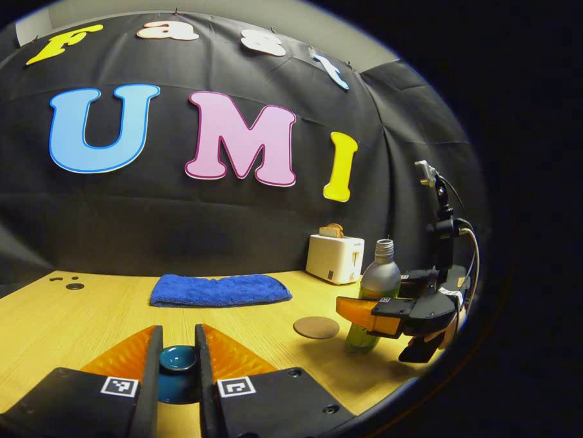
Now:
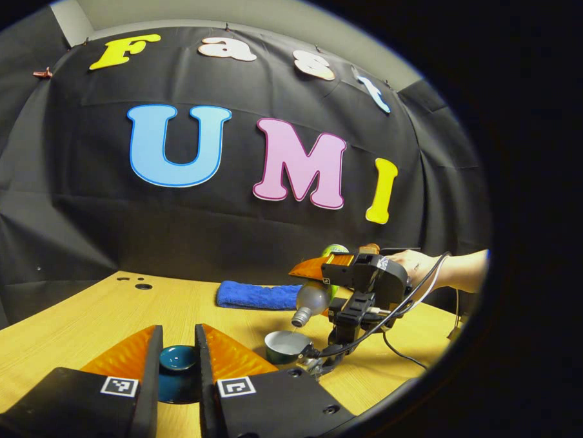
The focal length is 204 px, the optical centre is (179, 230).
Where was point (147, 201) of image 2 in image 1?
[71, 193]
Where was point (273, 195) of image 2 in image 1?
[210, 173]
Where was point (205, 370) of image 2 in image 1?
on the gripper
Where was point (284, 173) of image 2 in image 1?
[222, 148]
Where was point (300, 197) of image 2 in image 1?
[242, 174]
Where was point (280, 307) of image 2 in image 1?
[225, 304]
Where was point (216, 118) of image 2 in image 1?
[142, 95]
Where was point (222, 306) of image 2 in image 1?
[156, 305]
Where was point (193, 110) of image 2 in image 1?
[117, 90]
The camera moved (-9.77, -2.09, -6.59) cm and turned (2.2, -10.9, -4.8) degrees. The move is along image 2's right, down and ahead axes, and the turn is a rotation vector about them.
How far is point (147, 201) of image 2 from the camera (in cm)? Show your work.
Match in image 1: (71, 193)
Lens distortion: too large to triangulate
Depth by eye ≈ 63.8 cm
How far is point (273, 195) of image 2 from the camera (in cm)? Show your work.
Match in image 1: (210, 173)
Lens distortion: too large to triangulate
Depth by eye ≈ 60.9 cm
